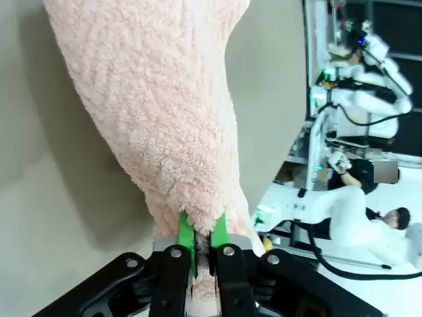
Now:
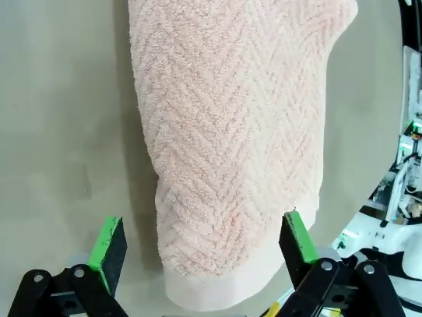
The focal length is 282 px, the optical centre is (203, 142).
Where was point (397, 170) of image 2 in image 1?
[312, 119]
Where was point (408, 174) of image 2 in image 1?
[325, 122]
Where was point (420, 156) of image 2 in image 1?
[335, 106]
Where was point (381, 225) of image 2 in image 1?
[299, 195]
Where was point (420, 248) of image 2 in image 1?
[347, 213]
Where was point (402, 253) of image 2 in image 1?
[328, 220]
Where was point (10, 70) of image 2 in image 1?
out of view
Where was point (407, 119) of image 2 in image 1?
[317, 68]
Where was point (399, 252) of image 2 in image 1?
[325, 220]
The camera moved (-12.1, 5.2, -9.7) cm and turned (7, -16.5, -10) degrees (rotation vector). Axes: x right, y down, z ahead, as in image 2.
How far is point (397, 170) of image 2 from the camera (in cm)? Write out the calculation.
Match in image 1: (312, 119)
Lens distortion: too large to triangulate
Depth by eye ≈ 172.3 cm
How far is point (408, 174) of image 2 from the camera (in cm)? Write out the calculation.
Match in image 1: (325, 122)
Lens distortion: too large to triangulate
Depth by eye ≈ 203.4 cm
